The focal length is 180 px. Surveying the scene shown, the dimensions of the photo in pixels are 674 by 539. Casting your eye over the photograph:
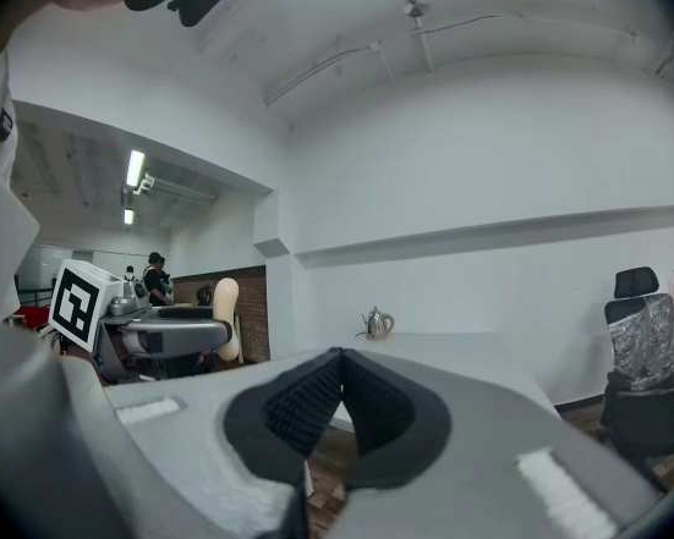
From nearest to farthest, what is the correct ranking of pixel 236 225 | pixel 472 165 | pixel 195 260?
1. pixel 472 165
2. pixel 236 225
3. pixel 195 260

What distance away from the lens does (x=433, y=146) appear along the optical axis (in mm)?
1056

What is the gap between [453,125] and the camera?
971 millimetres

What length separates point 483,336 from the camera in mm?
936

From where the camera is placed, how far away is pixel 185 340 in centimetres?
14.7

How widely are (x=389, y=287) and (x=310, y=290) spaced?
769mm

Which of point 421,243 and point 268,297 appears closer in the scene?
point 421,243

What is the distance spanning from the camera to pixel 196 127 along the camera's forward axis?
99.4 cm

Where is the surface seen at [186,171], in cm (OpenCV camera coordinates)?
(-276.0, -174.2, 260.4)

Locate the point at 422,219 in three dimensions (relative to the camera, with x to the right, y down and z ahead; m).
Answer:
(0.552, -0.321, 1.106)

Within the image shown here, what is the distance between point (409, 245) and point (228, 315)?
129.9 centimetres

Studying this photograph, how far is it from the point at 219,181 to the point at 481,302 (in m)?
3.990

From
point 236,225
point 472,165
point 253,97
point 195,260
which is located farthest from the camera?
point 195,260

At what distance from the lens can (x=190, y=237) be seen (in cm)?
360.4

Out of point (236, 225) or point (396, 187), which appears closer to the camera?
point (396, 187)

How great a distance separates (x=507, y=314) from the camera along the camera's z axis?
0.932 m

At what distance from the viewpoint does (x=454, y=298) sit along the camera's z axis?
1123 mm

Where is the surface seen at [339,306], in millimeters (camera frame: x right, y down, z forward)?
(21, 318, 1592)

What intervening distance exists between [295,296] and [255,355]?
1.296 m

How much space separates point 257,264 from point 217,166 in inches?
45.53

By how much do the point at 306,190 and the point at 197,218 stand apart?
3272mm

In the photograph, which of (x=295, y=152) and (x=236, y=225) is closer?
(x=295, y=152)

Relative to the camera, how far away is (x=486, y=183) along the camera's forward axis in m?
0.888
